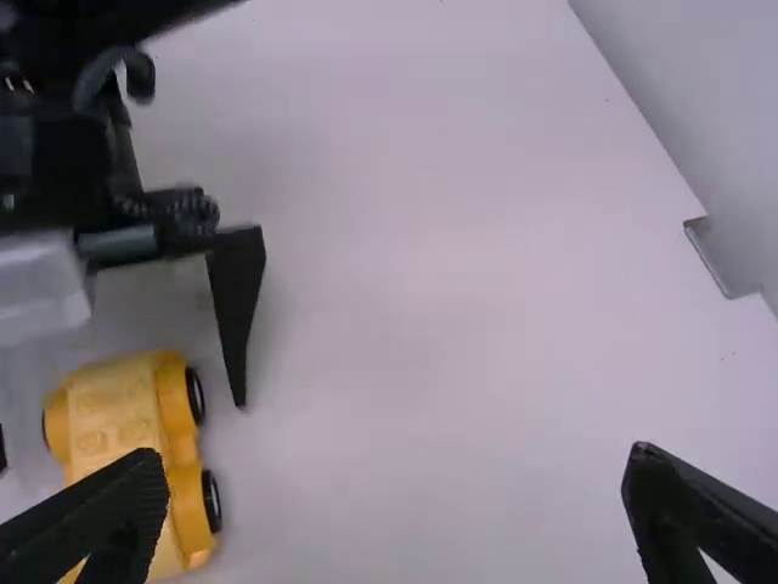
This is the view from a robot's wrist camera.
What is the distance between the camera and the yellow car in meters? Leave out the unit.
0.19
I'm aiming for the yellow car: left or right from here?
left
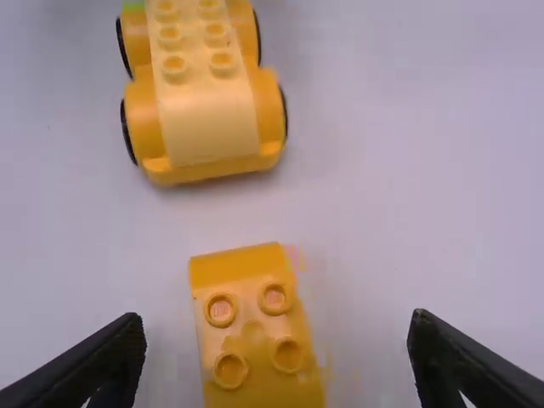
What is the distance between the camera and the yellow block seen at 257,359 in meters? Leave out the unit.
0.09
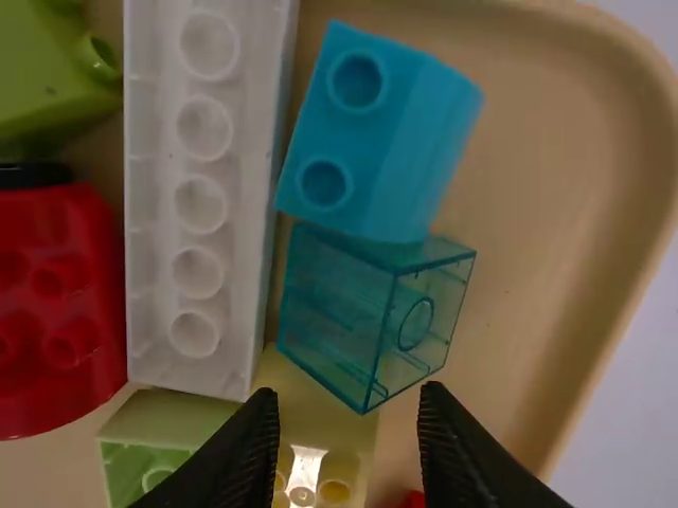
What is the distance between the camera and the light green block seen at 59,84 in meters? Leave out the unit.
0.08
